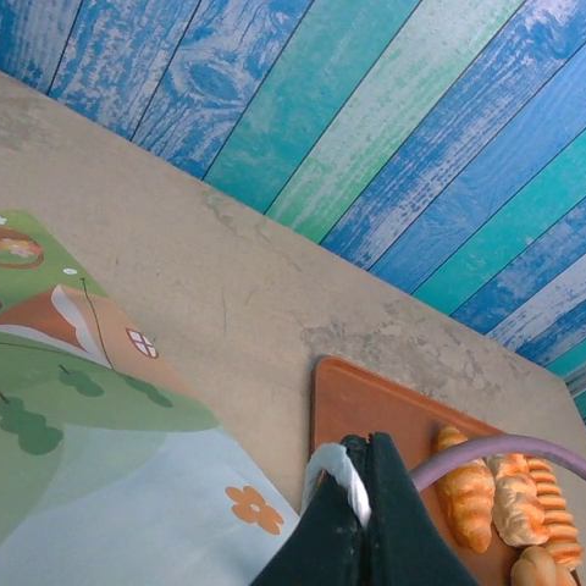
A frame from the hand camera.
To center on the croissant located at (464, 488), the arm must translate right.
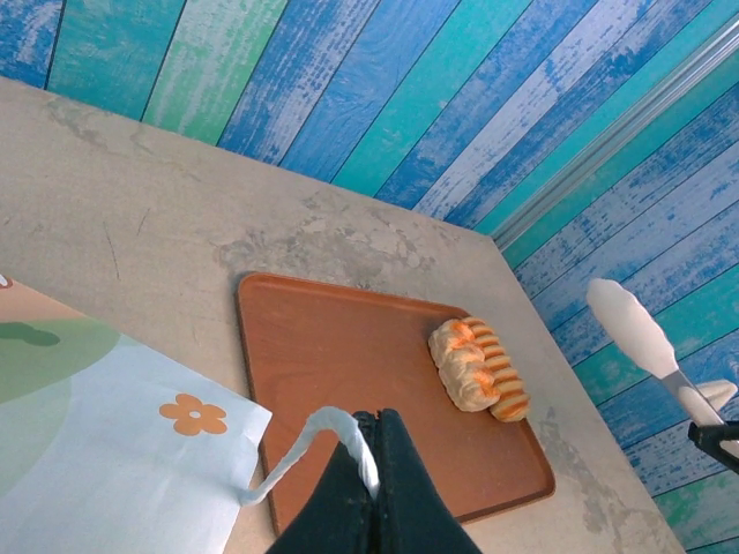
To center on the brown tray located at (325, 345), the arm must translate left.
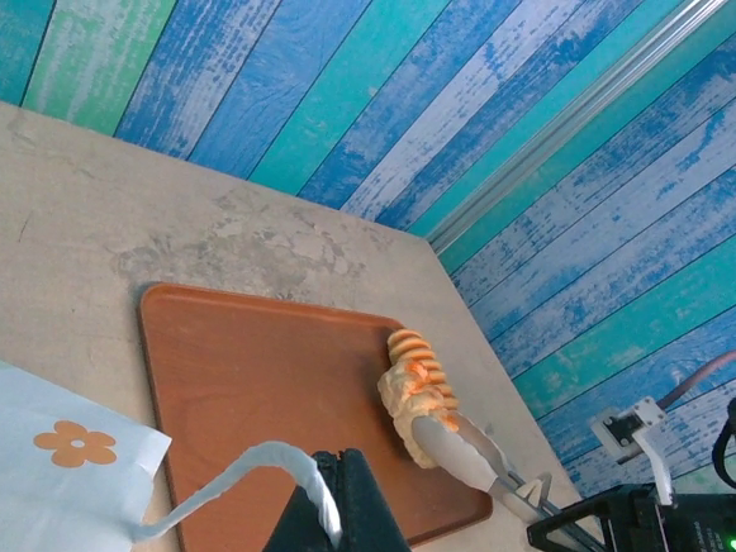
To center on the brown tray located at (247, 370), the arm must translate left.
